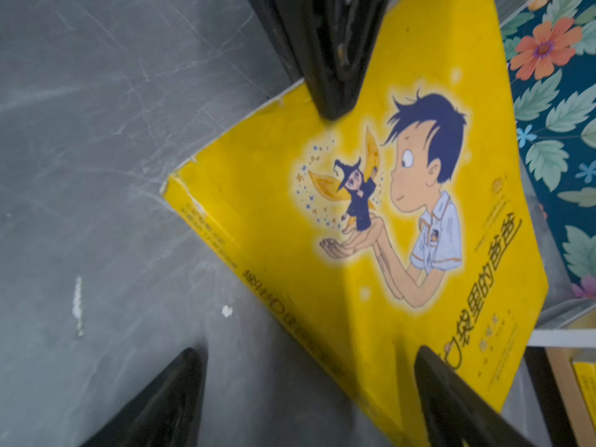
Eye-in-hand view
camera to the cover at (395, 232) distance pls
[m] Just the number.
0.119
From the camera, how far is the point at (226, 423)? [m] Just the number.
0.102
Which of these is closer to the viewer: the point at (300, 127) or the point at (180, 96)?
point at (300, 127)
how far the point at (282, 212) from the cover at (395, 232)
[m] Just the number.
0.057
